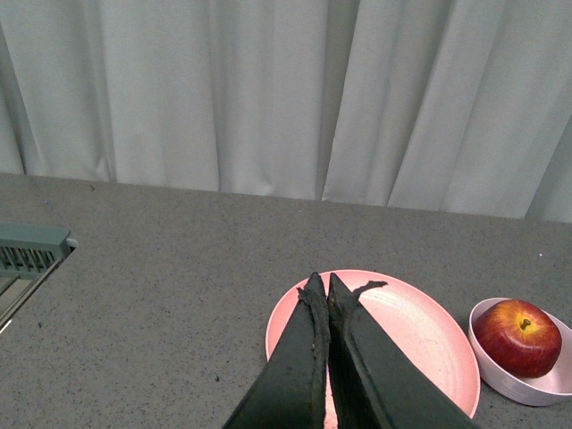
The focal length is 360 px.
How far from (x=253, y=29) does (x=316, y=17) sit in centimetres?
9.8

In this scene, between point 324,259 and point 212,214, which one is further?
point 212,214

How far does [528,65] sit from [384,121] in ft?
0.734

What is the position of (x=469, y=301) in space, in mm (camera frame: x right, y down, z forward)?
(258, 114, 496)

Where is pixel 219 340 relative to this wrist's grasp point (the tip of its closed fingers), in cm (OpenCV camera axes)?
(-8.7, 12.3, 31.5)

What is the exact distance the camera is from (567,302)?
50.6 centimetres

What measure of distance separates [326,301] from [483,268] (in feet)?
1.852

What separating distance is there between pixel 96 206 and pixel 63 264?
0.159 m

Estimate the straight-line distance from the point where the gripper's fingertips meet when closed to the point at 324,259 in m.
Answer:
0.454

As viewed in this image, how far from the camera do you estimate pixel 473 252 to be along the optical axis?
0.592 m

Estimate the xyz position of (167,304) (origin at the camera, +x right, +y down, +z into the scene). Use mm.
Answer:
(-152, 109, 461)

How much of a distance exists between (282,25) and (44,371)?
0.547m

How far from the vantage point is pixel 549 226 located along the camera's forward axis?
0.675 metres

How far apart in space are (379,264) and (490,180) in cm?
28.7

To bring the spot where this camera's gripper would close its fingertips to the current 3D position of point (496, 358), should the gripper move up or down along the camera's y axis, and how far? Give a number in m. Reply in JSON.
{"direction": "down", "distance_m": 0.127}

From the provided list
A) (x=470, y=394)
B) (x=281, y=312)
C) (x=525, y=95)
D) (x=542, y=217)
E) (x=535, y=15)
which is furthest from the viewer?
(x=542, y=217)

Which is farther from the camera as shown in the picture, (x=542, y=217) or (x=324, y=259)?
(x=542, y=217)

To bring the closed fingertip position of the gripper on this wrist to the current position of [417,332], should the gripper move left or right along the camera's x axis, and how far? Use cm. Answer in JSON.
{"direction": "right", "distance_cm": 15.1}

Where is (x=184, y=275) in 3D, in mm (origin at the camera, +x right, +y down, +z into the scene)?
(-143, 79, 506)

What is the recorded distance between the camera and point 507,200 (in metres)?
0.677

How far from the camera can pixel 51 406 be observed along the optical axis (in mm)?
345

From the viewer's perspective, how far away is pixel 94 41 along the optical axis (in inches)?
23.04

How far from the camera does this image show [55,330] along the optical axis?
1.379 feet

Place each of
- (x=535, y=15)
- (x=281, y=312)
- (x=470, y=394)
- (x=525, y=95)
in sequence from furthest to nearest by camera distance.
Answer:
1. (x=525, y=95)
2. (x=535, y=15)
3. (x=281, y=312)
4. (x=470, y=394)

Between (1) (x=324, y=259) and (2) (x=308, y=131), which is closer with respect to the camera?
(1) (x=324, y=259)

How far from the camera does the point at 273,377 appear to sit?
2.50 inches

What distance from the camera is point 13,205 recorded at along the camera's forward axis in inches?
25.08
